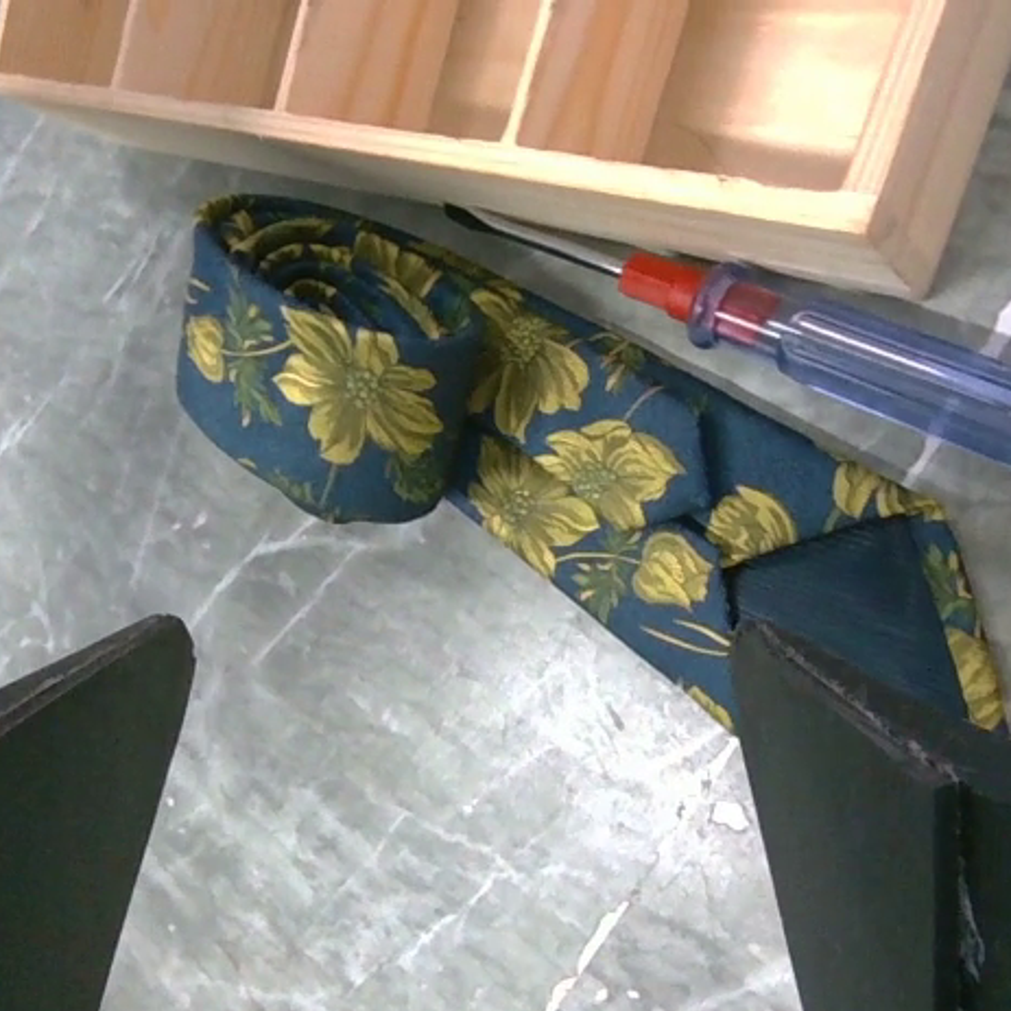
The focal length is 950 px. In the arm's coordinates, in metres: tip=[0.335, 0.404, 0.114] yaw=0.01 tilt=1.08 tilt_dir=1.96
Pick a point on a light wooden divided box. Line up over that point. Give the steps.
Light wooden divided box: pixel (719, 129)
Going straight down, the gripper lands at: (692, 627)
Offset right in the image ≈ 0.008 m
Offset up in the image ≈ 0.120 m
Image right, in the arm's axes = (cos(yaw), sin(yaw)) = (cos(0.01), sin(0.01)) = (1.000, 0.010)
Image up, in the arm's axes = (-sin(yaw), cos(yaw)) = (-0.010, 1.000)
Move = offset right × image right + offset up × image up = 0.008 × (1.000, 0.010) + 0.120 × (-0.010, 1.000) = (0.007, 0.120) m
New position = tip + move = (0.335, 0.404) + (0.007, 0.120) = (0.342, 0.524) m
Length of the move = √(0.007² + 0.120²) = 0.120 m
Lined up to begin with (within 0.02 m)? 0.120 ≥ 0.02, so no
